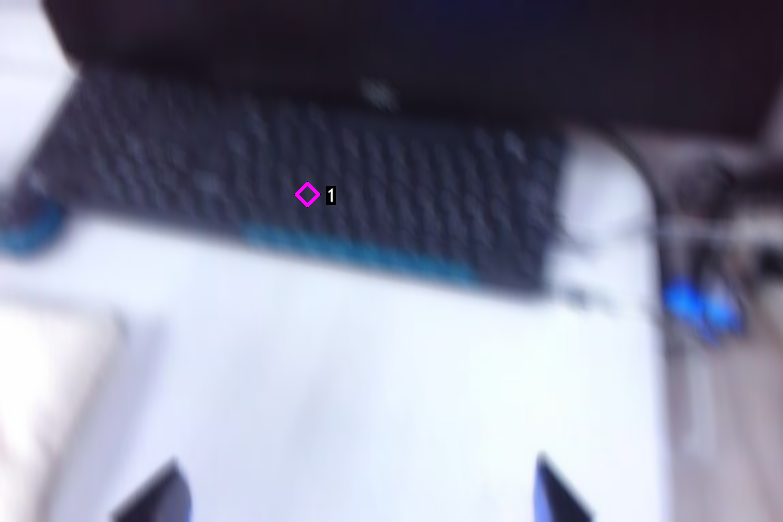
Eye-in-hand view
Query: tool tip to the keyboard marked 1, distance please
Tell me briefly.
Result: The distance separating the keyboard marked 1 from the fingertips is 39.6 cm.
